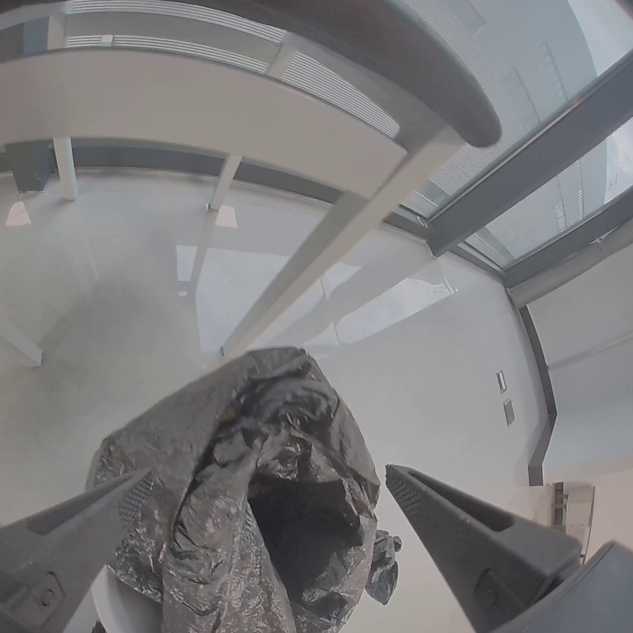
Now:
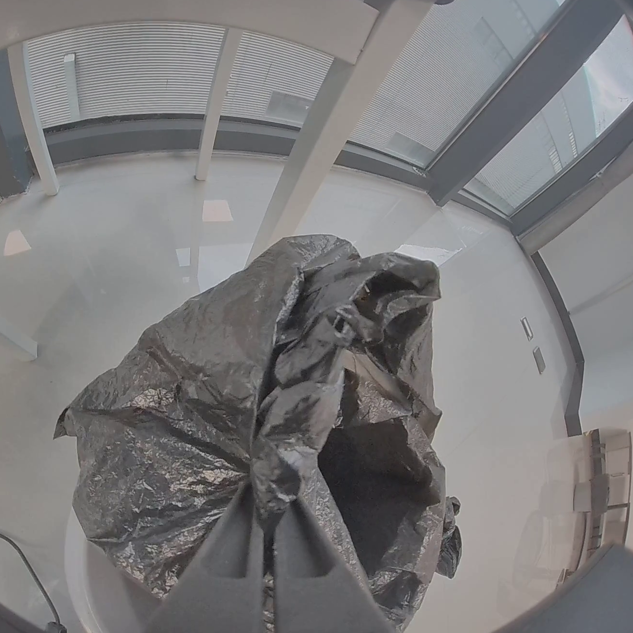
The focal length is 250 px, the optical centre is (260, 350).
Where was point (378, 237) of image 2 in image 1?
[368, 280]
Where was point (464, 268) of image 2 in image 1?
[448, 315]
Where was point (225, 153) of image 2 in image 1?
[243, 184]
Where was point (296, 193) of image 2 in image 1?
[298, 278]
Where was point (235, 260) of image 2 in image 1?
[235, 296]
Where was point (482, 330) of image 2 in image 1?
[456, 381]
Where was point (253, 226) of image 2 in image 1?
[256, 263]
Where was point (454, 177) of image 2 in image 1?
[456, 231]
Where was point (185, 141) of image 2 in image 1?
[206, 167]
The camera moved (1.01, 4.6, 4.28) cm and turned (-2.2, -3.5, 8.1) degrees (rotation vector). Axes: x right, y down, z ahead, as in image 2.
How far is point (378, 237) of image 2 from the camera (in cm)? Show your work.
In image 1: (368, 280)
Lens distortion: too large to triangulate
Depth ≈ 61.1 cm
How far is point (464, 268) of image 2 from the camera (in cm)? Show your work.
In image 1: (448, 315)
Lens distortion: too large to triangulate
Depth ≈ 73.7 cm
